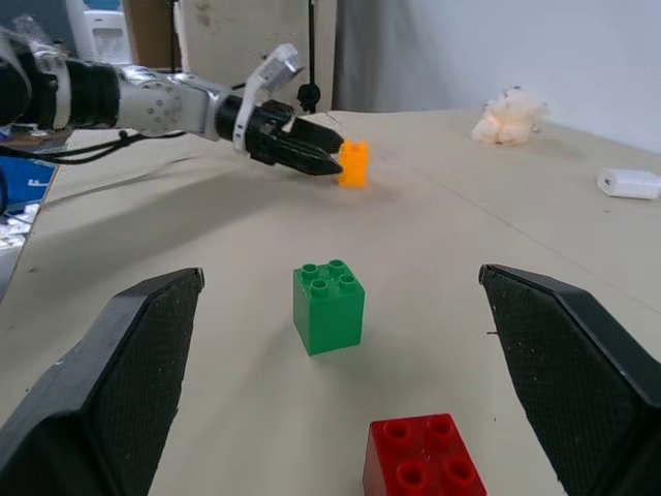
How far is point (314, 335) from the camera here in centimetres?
22.1

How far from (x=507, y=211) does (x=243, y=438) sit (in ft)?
1.090

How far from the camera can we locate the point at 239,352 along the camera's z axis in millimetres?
226

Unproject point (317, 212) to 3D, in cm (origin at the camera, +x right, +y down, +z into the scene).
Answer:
(-0.7, -3.2, 38.3)

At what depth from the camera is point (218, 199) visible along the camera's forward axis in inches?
15.66

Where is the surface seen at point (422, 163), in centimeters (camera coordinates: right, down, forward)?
(12.4, -10.6, 52.0)

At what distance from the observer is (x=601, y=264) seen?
0.319 meters

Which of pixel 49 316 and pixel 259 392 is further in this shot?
pixel 49 316

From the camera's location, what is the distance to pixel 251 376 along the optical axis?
0.212 m

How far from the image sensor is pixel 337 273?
0.751 ft

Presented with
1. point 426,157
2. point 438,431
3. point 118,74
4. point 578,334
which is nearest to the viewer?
point 578,334

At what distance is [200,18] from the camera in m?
1.006

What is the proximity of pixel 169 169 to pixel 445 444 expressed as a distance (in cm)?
42.0

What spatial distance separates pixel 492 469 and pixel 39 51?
399mm

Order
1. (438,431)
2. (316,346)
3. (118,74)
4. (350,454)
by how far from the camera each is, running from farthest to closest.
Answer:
(118,74), (316,346), (350,454), (438,431)

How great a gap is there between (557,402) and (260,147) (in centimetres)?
38.9

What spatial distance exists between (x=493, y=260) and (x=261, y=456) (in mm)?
228

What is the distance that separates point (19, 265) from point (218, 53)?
0.928 metres

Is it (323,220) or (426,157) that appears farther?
(426,157)

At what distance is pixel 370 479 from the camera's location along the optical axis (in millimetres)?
150

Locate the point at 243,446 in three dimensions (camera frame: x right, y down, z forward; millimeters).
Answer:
(-36, 87, 177)

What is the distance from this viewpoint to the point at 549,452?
0.246 feet

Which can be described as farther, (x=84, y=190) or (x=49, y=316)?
(x=84, y=190)
